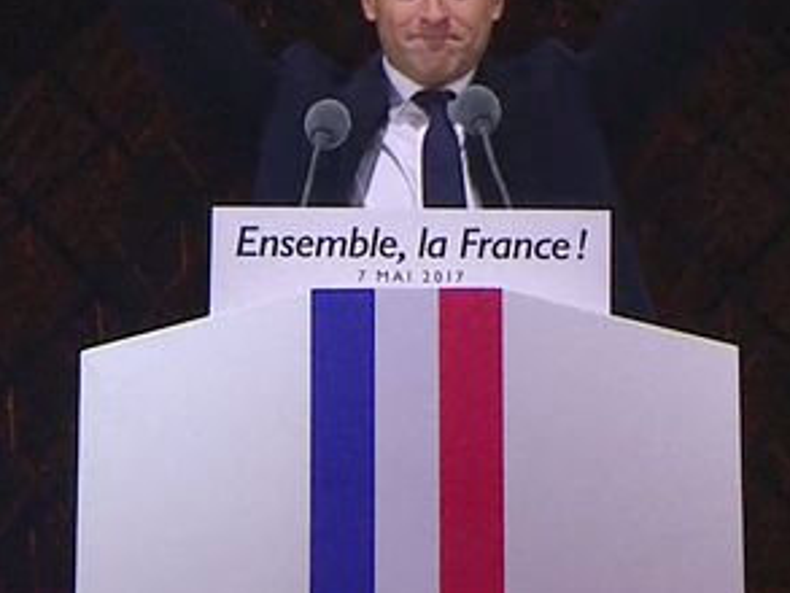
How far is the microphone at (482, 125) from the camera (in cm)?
514.1
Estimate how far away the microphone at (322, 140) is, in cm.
496.1
